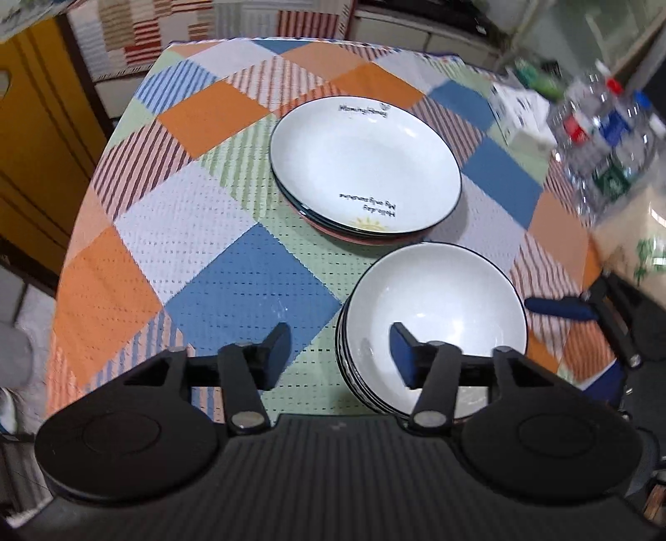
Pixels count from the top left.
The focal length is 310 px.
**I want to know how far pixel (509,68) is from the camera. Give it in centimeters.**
50.9

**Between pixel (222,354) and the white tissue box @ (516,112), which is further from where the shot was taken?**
white tissue box @ (516,112)

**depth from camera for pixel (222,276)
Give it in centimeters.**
27.3

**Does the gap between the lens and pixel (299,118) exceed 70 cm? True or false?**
False.

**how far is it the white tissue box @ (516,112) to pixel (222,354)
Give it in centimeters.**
53.9

